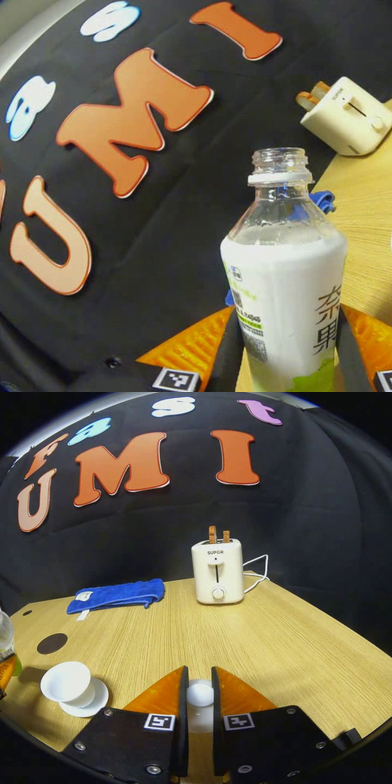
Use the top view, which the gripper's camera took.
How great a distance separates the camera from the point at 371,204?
0.333 meters

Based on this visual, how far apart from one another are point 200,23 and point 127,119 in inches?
14.54

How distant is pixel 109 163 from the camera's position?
2.070 ft

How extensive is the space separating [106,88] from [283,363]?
0.752 m

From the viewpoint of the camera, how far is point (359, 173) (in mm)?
440

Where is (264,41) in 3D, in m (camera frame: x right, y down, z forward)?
(0.139, -0.474, 0.549)

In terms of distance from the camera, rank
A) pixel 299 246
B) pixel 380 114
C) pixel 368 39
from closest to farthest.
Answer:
1. pixel 299 246
2. pixel 380 114
3. pixel 368 39

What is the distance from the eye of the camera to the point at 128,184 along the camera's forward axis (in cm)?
62.9

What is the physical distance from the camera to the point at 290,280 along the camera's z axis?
0.275 ft

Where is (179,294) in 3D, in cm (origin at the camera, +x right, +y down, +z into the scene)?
(-5.9, 28.7, 62.5)

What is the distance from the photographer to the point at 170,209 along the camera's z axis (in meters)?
0.627

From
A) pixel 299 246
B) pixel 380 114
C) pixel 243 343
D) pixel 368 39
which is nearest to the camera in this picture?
pixel 299 246

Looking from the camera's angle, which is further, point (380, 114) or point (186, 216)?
point (186, 216)

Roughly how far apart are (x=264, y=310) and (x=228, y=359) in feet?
0.103

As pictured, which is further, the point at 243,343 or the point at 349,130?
the point at 349,130

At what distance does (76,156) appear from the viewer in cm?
64.1

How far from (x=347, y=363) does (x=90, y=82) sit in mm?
818

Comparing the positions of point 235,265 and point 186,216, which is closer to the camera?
point 235,265

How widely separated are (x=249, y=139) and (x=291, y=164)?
1.794ft

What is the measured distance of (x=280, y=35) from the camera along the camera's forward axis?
536 millimetres

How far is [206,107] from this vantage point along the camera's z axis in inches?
24.26

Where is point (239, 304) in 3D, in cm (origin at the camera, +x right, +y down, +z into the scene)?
(1.6, 5.5, 10.3)

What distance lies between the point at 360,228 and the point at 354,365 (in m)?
0.321
